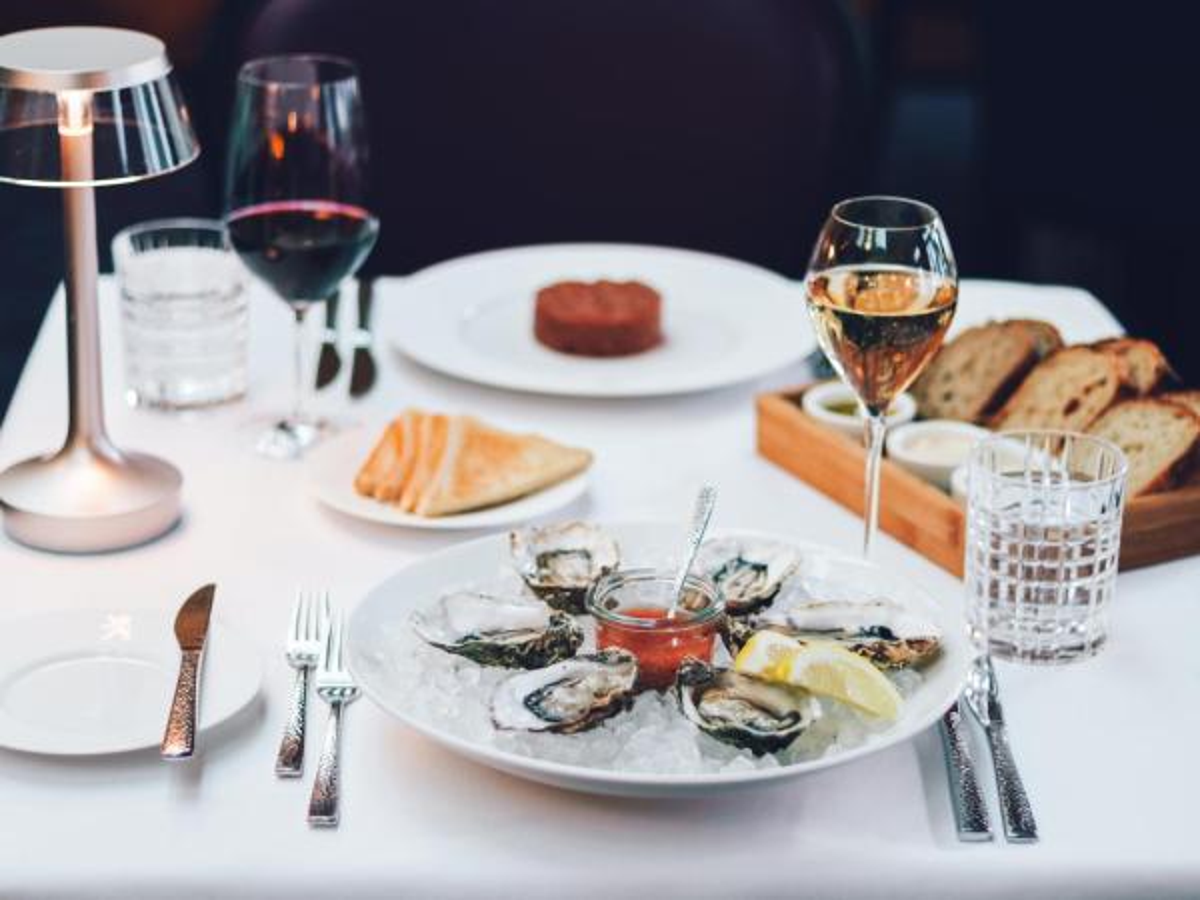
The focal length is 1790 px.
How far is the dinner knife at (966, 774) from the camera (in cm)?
106.2
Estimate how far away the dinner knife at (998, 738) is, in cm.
109.8
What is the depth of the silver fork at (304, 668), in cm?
120.6
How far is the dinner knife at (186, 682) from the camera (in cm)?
113.3
